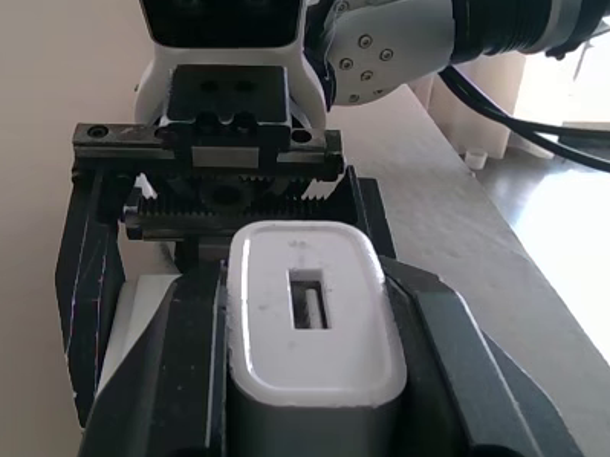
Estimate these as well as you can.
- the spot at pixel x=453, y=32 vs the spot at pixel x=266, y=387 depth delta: 19 cm
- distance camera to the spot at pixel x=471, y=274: 25 cm
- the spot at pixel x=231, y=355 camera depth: 7 cm
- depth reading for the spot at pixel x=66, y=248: 16 cm
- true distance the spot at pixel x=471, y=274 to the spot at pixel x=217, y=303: 19 cm
